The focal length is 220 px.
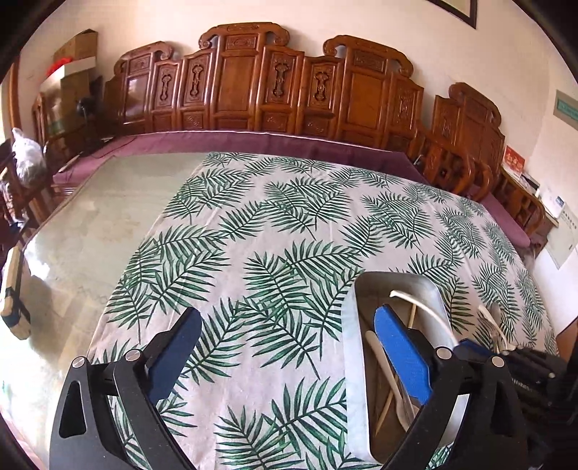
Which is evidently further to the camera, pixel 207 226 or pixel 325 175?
pixel 325 175

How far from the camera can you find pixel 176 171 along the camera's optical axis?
0.471 metres

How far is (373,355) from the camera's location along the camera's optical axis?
221 mm

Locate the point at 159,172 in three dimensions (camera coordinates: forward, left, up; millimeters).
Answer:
(467, 323, 184)

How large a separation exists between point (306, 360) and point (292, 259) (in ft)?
0.474

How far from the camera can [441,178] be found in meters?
0.791

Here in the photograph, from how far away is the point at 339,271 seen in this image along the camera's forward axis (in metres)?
0.307

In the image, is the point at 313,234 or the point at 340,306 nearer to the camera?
the point at 340,306

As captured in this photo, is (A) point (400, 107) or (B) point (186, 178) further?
(A) point (400, 107)

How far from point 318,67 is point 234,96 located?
48.2 centimetres

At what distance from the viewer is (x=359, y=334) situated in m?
0.183

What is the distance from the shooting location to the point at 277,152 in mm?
864

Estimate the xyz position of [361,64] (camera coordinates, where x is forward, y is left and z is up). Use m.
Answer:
(0.844, -0.391, 0.973)

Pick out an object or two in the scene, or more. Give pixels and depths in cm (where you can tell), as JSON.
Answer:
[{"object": "leaf-print cloth", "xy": [281, 224], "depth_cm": 36.7}, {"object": "tray", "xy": [352, 344], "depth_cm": 19.9}, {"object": "glass-topped table", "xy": [94, 231]}]

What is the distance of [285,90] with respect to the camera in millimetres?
961

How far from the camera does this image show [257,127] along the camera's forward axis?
1.077 meters

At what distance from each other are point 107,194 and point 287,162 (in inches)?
18.24

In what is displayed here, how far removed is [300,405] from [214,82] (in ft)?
4.503
